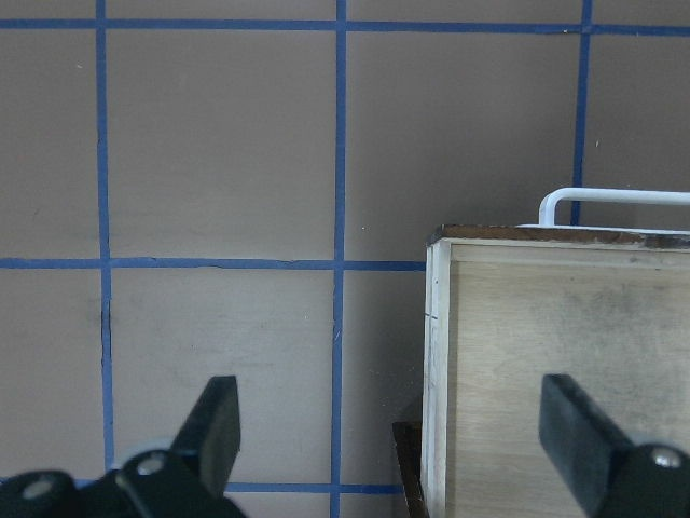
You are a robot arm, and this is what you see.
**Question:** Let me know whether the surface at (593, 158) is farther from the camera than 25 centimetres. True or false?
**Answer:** True.

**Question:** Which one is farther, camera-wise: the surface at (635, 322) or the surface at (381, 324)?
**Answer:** The surface at (381, 324).

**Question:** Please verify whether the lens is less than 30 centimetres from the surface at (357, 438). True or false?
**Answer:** False.

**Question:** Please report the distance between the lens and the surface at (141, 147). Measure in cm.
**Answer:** Approx. 50.7 centimetres.

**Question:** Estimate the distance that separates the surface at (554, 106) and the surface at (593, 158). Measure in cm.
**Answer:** Approx. 6.5 centimetres.

